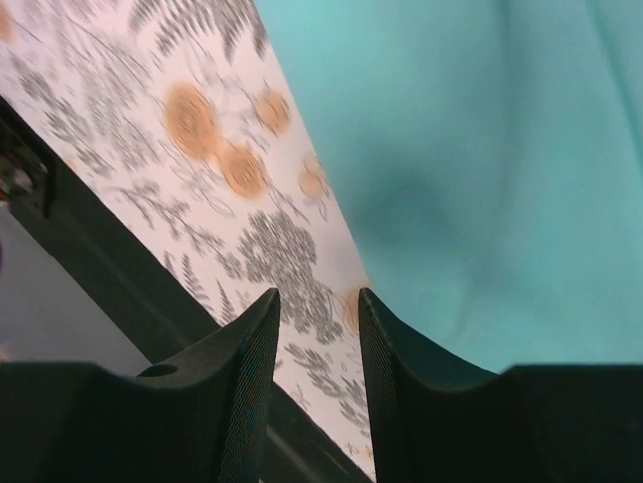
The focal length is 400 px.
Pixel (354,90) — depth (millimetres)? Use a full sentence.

Looking through the camera, pixel (354,90) is about 159 mm away.

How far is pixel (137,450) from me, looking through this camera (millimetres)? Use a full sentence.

From where the picture was taken, pixel (137,450) is about 43 mm away.

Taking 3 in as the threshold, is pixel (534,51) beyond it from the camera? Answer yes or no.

yes

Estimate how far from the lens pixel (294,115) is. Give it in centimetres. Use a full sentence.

The distance between the lens and pixel (294,115) is 18.3 cm.

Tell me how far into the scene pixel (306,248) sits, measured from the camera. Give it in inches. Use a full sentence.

Pixel (306,248) lies at roughly 8.3 in from the camera.

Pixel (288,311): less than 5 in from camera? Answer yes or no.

no

